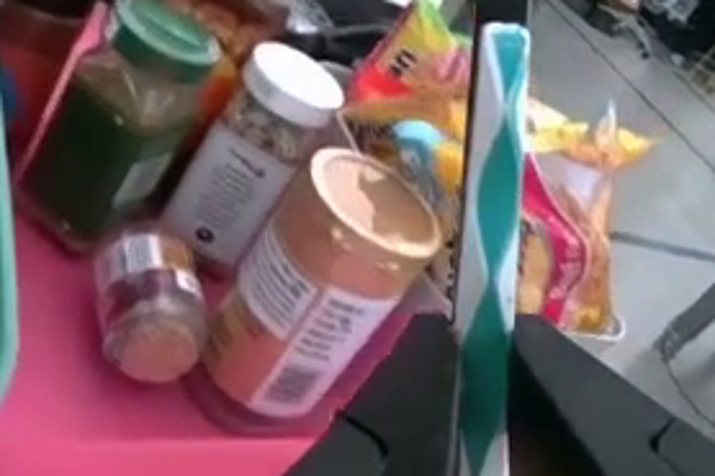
If the gripper fingers can only open to 100 millimetres, is the tan-lidded jar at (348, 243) narrow enough to fit between them?
a. No b. Yes
-> b
Considering the location of the white container at (263, 140), what displacement along the camera's left/right, up/down and forward/back would the tan-lidded jar at (348, 243) need to reach it?
a. 42 millimetres to the right, 42 millimetres up, 73 millimetres forward b. 42 millimetres to the left, 42 millimetres up, 73 millimetres forward c. 42 millimetres to the right, 42 millimetres down, 73 millimetres forward d. 42 millimetres to the left, 42 millimetres down, 73 millimetres forward
-> b
